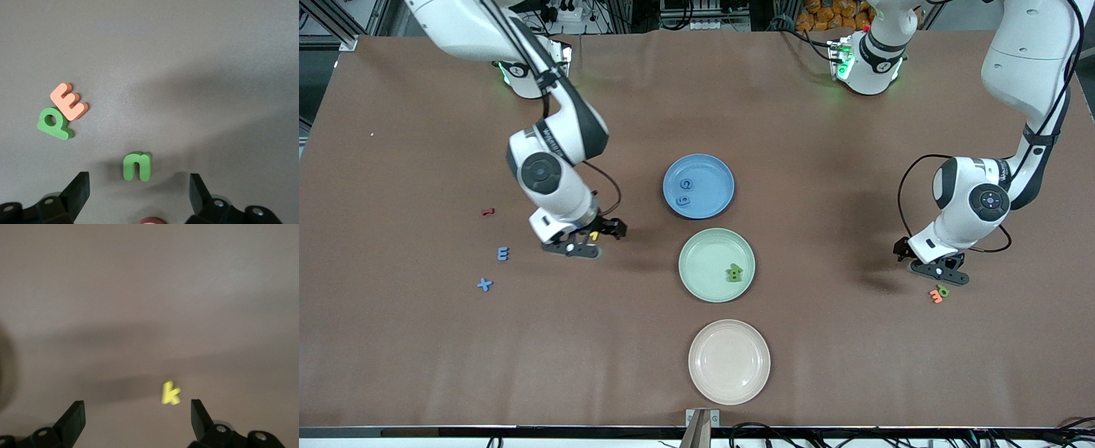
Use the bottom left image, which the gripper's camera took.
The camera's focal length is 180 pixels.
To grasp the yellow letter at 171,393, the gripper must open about 25 millimeters.
